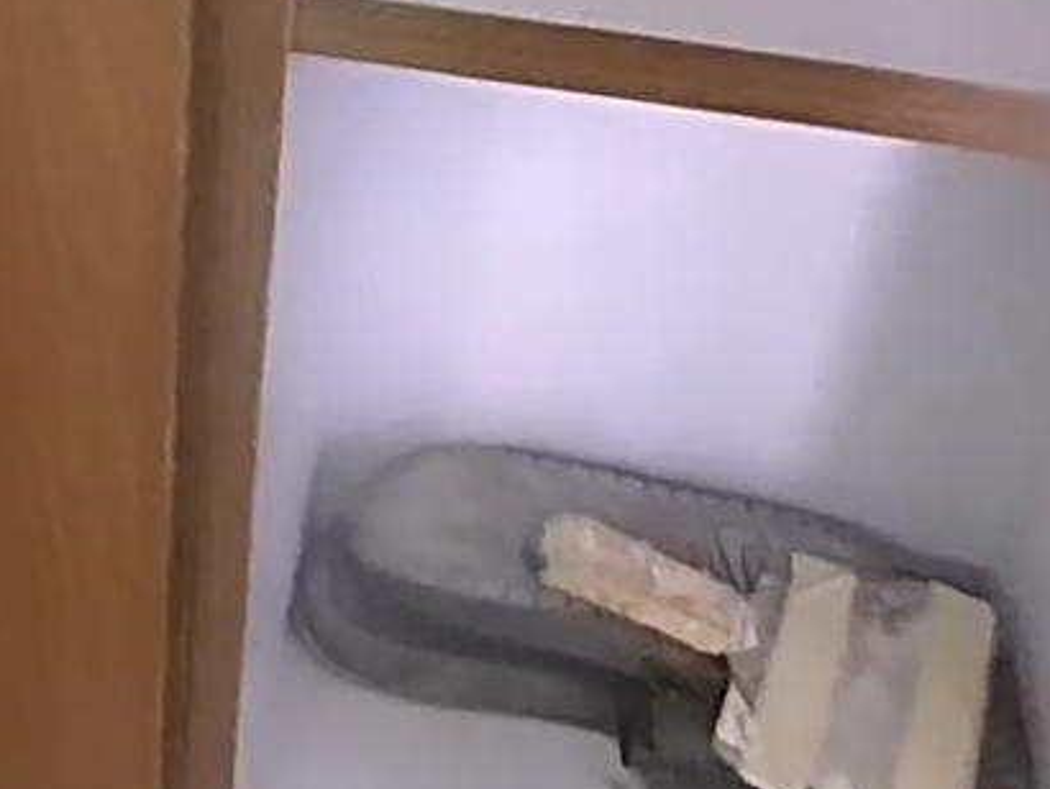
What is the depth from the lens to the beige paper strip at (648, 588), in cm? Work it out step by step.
Edges: (539, 540), (759, 639)
True size across the view ≈ 10.0 cm
Size in the image = √((759 − 539)² + (639 − 540)²) = 241 px
Focal length ≈ 1550 px
Depth = focal length × true size / size in the image = 1550 × 10.0 / 241 = 64.3 cm
